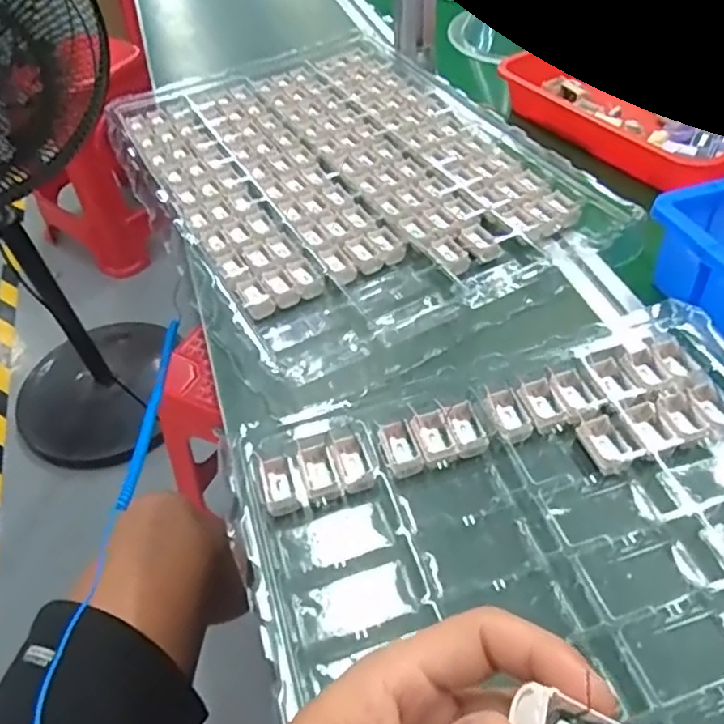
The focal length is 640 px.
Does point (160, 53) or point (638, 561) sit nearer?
point (638, 561)

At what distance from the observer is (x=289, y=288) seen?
537 millimetres

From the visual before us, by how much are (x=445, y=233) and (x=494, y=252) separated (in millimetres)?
46

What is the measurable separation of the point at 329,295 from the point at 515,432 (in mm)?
196

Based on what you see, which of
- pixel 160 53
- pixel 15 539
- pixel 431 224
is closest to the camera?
pixel 431 224

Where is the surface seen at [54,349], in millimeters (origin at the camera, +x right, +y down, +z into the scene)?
(-729, -30, 1528)

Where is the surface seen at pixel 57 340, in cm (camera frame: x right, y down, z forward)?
(-72.7, -5.1, 153.7)

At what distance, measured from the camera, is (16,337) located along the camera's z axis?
1.63 metres

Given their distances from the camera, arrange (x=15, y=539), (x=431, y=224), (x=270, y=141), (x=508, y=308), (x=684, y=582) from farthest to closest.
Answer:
1. (x=15, y=539)
2. (x=270, y=141)
3. (x=431, y=224)
4. (x=508, y=308)
5. (x=684, y=582)

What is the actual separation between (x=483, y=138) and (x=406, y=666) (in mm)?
574

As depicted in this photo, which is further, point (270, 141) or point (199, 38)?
point (199, 38)

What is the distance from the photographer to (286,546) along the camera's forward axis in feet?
1.30

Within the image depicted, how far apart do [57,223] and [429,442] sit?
1629 millimetres

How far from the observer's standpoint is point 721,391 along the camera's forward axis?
433mm

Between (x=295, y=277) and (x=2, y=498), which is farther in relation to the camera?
(x=2, y=498)

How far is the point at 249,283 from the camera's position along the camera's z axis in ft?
1.77

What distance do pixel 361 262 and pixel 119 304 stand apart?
1404 millimetres

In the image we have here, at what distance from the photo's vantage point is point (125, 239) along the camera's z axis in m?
1.75

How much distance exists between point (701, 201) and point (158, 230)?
0.48 m

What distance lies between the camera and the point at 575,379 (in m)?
0.45

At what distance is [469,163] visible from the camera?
25.08 inches

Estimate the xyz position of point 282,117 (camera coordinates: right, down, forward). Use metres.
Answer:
(-0.089, -0.274, 0.723)

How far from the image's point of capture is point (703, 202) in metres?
0.51
